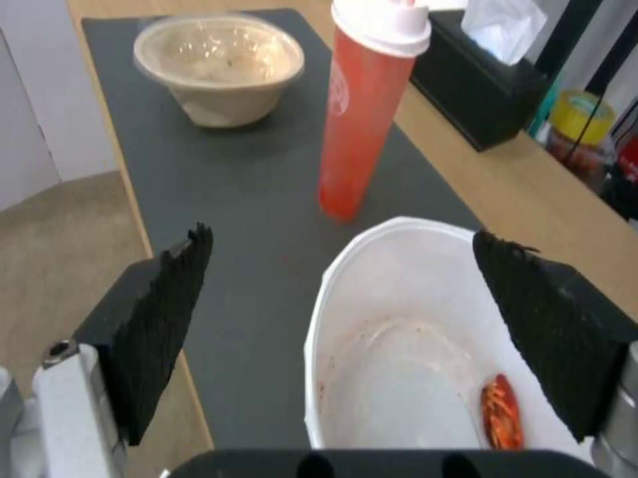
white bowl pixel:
(399,332)
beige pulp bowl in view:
True
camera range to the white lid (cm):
25.9
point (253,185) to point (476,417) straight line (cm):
30.6
